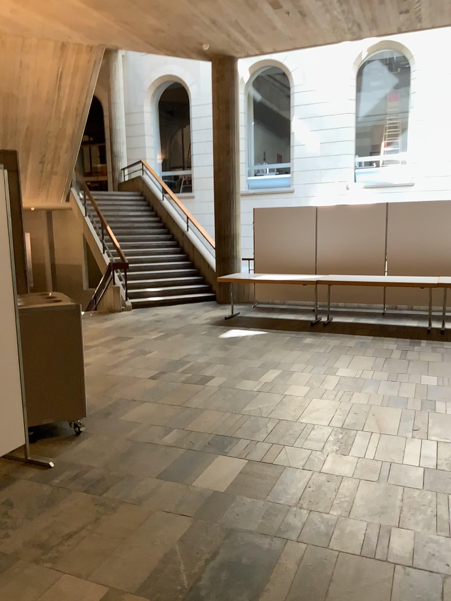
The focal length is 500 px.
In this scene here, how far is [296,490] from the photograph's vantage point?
294cm

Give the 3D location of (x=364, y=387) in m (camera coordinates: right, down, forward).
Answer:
(1.31, 0.87, 4.68)

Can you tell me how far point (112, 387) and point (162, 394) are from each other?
0.56 metres

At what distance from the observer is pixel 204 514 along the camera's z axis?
8.88ft

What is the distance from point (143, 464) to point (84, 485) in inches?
16.2

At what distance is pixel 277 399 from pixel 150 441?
131 cm

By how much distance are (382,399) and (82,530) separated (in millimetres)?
2796

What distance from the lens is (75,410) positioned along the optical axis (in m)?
3.89

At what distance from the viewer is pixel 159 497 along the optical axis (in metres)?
2.89

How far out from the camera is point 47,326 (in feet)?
11.9

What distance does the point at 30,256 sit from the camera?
4.99 m

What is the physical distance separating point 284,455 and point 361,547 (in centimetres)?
103

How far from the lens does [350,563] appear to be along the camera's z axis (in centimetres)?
229

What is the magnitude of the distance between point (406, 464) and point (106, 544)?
75.2 inches

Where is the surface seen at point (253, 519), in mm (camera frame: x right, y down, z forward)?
(155, 1194, 2656)

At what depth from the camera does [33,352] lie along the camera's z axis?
3.51 meters

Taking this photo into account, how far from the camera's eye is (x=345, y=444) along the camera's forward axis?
3.55 metres

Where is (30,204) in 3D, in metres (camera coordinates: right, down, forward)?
(-1.90, -0.88, 4.91)
